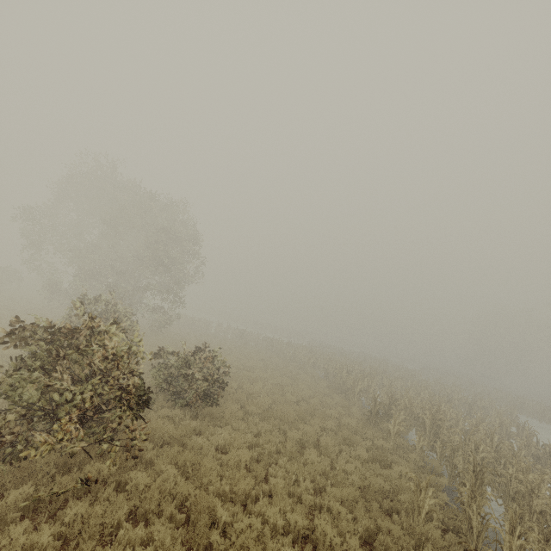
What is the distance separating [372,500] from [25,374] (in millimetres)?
9100

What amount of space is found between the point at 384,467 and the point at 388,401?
5830 millimetres

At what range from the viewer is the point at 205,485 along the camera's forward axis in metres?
6.64

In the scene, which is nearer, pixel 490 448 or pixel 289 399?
pixel 490 448

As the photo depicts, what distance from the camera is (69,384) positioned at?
5.66 metres

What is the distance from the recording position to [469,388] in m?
34.6

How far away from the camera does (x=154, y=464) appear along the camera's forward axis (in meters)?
7.08

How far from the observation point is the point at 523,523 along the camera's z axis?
21.2 ft

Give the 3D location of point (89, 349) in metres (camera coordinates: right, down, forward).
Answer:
(-3.82, 1.53, 5.68)

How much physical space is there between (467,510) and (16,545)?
30.8 feet

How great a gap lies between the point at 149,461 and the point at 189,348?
14.1 metres

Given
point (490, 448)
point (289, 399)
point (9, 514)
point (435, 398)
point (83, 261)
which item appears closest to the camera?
point (9, 514)

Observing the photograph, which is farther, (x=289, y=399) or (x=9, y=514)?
(x=289, y=399)

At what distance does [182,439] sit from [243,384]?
6.69 meters

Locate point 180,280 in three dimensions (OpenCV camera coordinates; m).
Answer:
(-7.88, 0.39, 22.81)

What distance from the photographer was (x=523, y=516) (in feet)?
23.0

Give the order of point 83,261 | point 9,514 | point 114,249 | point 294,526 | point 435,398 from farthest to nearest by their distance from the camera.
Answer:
1. point 114,249
2. point 83,261
3. point 435,398
4. point 294,526
5. point 9,514

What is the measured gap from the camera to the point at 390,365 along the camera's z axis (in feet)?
111

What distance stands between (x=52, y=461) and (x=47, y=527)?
1.78 metres

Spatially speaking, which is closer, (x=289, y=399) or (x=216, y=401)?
(x=216, y=401)

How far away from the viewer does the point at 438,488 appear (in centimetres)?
909
